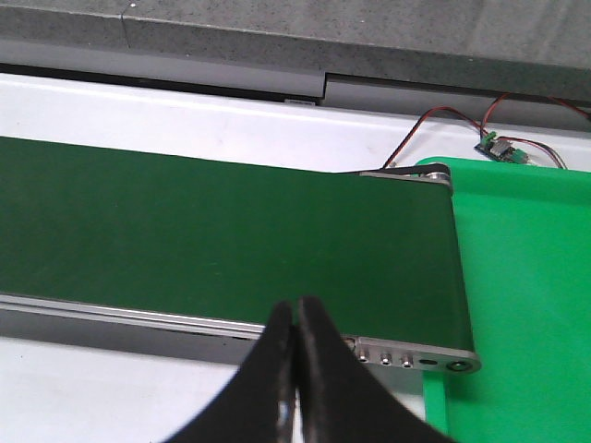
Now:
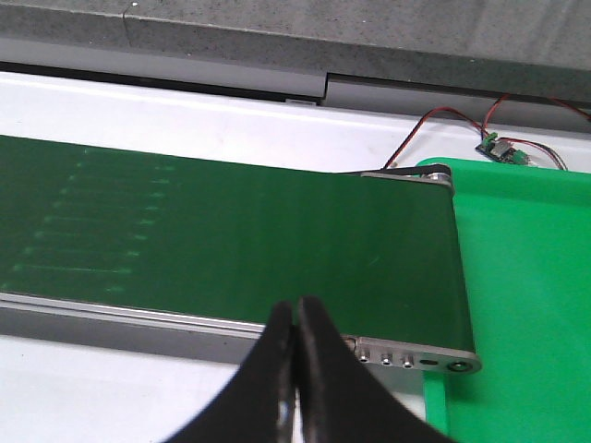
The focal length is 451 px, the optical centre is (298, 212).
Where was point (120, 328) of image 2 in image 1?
[119, 328]
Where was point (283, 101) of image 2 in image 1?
[282, 102]
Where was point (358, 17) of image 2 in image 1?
[357, 17]
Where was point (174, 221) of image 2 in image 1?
[173, 222]
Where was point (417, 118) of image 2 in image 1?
[416, 118]
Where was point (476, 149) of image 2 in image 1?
[475, 148]
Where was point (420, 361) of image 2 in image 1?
[420, 361]
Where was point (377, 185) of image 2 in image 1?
[376, 185]
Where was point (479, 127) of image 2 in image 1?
[478, 127]
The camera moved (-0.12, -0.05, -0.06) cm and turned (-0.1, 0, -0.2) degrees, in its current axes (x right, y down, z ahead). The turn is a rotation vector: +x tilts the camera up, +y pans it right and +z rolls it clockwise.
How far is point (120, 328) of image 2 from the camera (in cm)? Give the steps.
Same point in image 1: (119, 328)
Lens distortion: small
With the camera's turn undone = (119, 328) rotated by (0.1, 0, 0.2) degrees = (119, 327)
Parallax in x = 119 − 120 = -1 px, too small to triangulate
Depth by eye ≈ 31.1 cm
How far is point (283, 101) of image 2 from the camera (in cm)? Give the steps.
Same point in image 1: (282, 102)
Lens distortion: small
With the camera's turn undone = (282, 102) rotated by (0.1, 0, 0.2) degrees = (282, 101)
Parallax in x = 282 − 283 = -1 px, too small to triangulate
Depth by eye ≈ 56.1 cm
